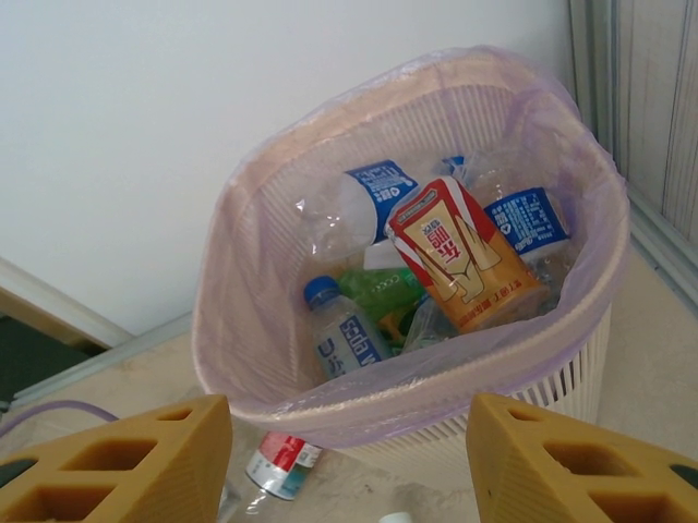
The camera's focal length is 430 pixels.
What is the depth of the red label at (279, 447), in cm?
47.5
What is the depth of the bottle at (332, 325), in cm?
35.2
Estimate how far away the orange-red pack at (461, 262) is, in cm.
26.6
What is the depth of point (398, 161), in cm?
38.6
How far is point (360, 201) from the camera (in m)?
0.31
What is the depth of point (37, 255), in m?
0.72
